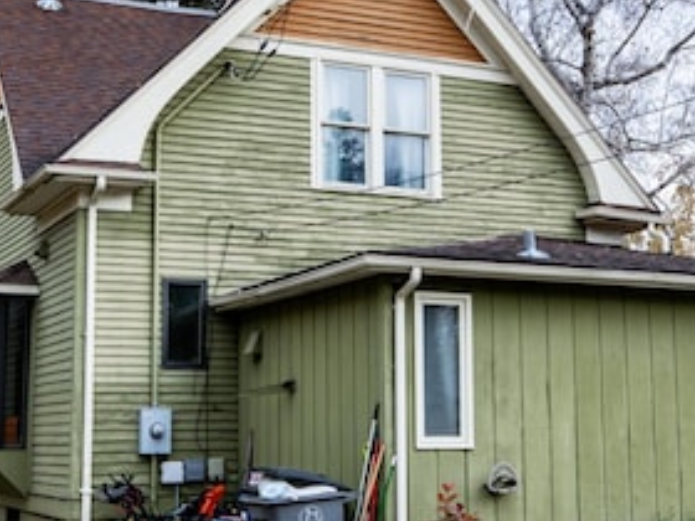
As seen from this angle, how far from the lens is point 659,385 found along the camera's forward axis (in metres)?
11.5

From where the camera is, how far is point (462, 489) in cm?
1060

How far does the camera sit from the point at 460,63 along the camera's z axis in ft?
49.0

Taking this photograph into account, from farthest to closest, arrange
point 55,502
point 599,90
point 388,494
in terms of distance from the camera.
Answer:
point 599,90
point 55,502
point 388,494

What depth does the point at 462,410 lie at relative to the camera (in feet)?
35.0

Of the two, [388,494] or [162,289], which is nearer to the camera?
[388,494]

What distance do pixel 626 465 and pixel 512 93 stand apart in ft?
18.5

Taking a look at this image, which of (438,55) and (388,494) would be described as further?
(438,55)

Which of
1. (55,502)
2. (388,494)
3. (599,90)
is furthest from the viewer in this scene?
(599,90)

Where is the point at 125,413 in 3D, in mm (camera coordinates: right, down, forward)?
(-2279, 1564, 12706)

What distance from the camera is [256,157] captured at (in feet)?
45.5

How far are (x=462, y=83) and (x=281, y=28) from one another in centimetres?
240

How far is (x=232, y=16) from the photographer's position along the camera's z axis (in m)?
13.4

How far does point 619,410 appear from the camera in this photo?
11.3 m

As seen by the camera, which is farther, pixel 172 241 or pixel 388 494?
pixel 172 241

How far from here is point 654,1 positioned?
73.2 ft

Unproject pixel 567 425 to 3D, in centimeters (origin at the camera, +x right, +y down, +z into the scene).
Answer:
(197, 148, 1105)

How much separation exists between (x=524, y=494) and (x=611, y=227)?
18.5ft

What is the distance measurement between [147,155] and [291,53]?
2122mm

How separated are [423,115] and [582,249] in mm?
2761

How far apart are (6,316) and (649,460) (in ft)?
24.5

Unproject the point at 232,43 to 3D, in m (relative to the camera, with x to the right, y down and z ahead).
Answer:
(-1.28, -2.41, 13.66)

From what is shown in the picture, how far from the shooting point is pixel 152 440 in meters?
12.6
